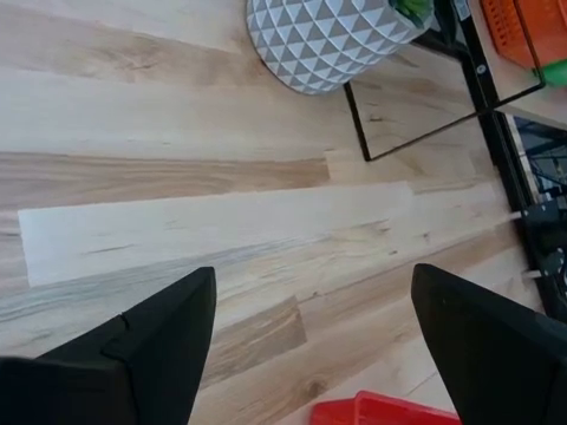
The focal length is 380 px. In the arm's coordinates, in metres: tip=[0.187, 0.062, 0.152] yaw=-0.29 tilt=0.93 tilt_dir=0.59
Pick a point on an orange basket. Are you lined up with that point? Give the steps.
Orange basket: pixel (556, 45)
Spot straight below the gripper: (117, 314)
Offset right in the image: about 0.309 m
Offset up in the image: about 0.248 m
Image right, in the arm's axes = (cos(yaw), sin(yaw)) = (cos(-0.29), sin(-0.29)) = (0.958, -0.286)
Image up, in the arm's axes = (-sin(yaw), cos(yaw)) = (0.286, 0.958)
Move = offset right * image right + offset up * image up = 0.309 * (0.958, -0.286) + 0.248 * (0.286, 0.958) = (0.367, 0.149) m
New position = tip + move = (0.187, 0.062) + (0.367, 0.149) = (0.554, 0.211) m
Distance to move = sqrt(0.367^2 + 0.149^2) = 0.396 m
Lined up (within 0.02 m)? 0.396 >= 0.02, so no
